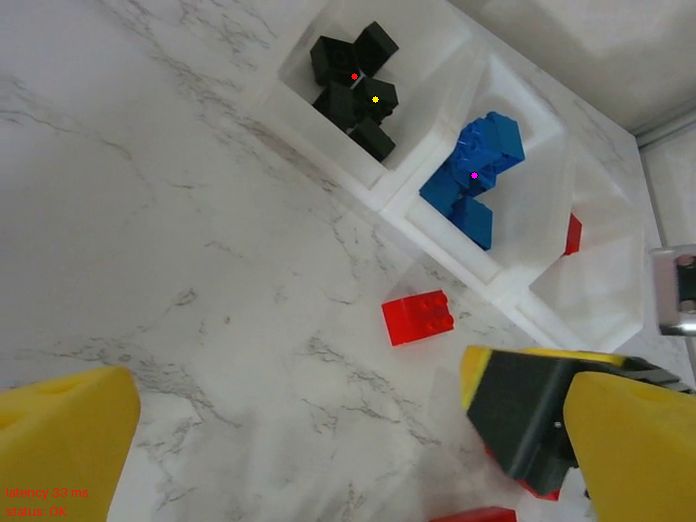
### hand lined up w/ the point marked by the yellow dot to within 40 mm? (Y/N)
Y

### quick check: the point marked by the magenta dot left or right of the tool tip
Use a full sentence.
To center on the point marked by the magenta dot, the arm must translate right.

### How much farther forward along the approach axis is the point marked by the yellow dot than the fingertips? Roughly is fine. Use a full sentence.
Counting only the direction the gripper points, the point marked by the yellow dot is ahead of the jaw tips by 284 mm.

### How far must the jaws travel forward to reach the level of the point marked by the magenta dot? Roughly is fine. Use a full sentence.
For the fingertips to be even with the point marked by the magenta dot, the arm must advance 292 mm.

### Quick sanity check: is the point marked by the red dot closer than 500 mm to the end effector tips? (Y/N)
Y

